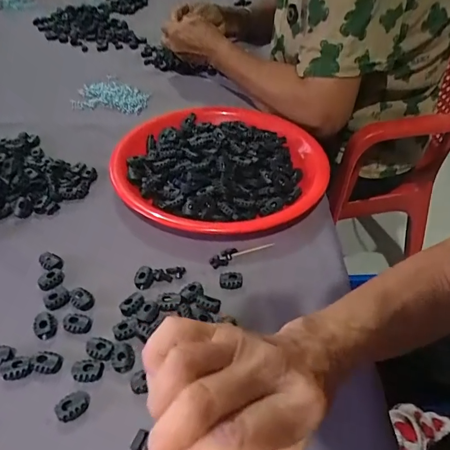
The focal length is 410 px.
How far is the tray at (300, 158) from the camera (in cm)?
51.5
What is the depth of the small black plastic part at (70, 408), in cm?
29.9
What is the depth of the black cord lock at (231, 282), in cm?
38.9
